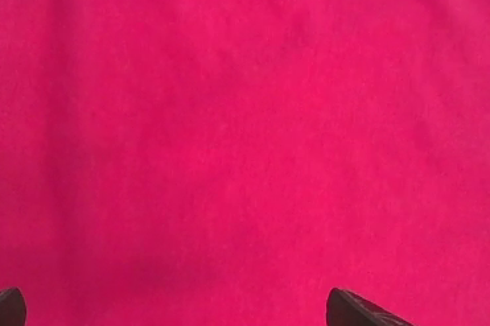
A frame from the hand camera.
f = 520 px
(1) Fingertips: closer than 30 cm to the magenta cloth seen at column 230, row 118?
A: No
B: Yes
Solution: B
